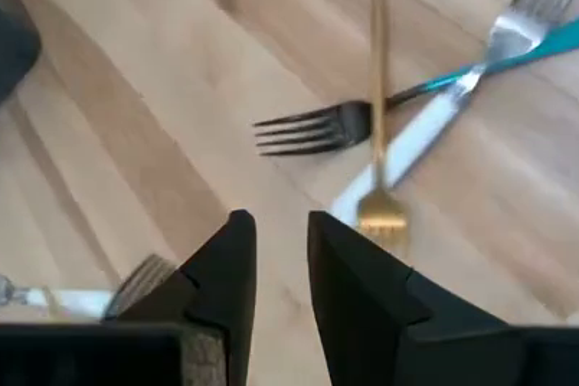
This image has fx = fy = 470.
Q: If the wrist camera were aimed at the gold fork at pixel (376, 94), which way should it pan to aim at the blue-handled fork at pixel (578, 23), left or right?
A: right
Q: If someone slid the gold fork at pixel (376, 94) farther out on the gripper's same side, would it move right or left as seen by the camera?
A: right
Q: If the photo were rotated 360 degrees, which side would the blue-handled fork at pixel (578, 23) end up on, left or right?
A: right
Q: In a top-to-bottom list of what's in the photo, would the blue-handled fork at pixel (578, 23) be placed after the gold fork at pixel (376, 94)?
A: no
